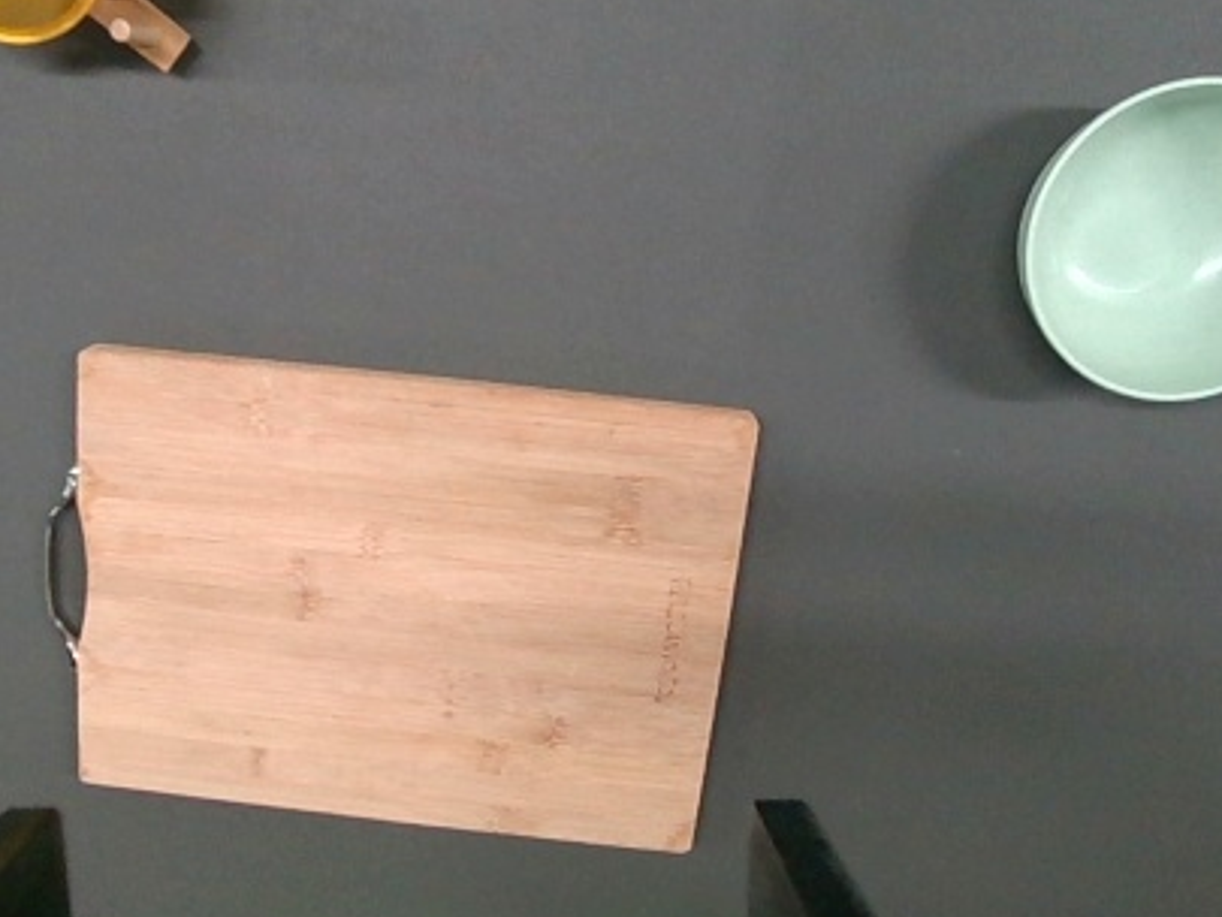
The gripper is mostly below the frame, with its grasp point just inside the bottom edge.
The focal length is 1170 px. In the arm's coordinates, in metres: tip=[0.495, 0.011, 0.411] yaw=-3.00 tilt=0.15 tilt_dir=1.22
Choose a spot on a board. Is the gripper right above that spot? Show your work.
Board: at (399, 598)
Spot straight below the gripper: (525, 377)
Error right in the image ≈ -0.063 m
Error up in the image ≈ -0.110 m
Image right, in the arm's axes = (cos(yaw), sin(yaw)) = (cos(-3.00), sin(-3.00)) = (-0.990, -0.141)
Image up, in the arm's axes = (-sin(yaw), cos(yaw)) = (0.141, -0.990)
Move = error right · image right + error up · image up = -0.063 · (-0.990, -0.141) + (-0.110) · (0.141, -0.990) = (0.047, 0.118) m
New position = tip + move = (0.495, 0.011) + (0.047, 0.118) = (0.542, 0.129) m
Length of the move = √(0.047² + 0.118²) = 0.127 m
Lined up (within 0.02 m)? 0.127 ≥ 0.02, so no
